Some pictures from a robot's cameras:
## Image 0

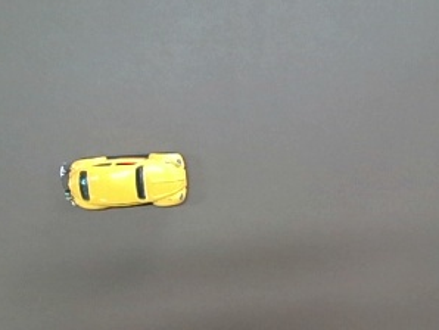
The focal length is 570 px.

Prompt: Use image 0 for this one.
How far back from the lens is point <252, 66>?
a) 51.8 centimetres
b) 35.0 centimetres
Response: a) 51.8 centimetres

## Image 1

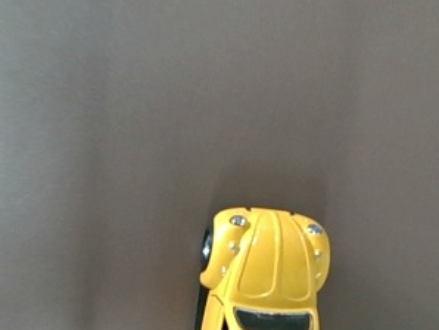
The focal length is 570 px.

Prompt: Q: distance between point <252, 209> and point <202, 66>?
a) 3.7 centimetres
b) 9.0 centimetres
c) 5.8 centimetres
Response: c) 5.8 centimetres

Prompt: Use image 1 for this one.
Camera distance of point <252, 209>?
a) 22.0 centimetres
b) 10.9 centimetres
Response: a) 22.0 centimetres

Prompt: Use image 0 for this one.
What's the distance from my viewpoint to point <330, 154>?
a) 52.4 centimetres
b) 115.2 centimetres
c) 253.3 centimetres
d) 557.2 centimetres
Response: a) 52.4 centimetres

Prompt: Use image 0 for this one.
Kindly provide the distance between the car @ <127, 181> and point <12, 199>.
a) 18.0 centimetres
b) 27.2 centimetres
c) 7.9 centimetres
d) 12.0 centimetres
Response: d) 12.0 centimetres

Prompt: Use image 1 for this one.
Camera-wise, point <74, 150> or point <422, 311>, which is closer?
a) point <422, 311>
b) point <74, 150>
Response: b) point <74, 150>

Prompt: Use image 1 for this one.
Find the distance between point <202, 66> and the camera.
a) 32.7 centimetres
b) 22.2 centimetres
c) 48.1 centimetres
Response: b) 22.2 centimetres

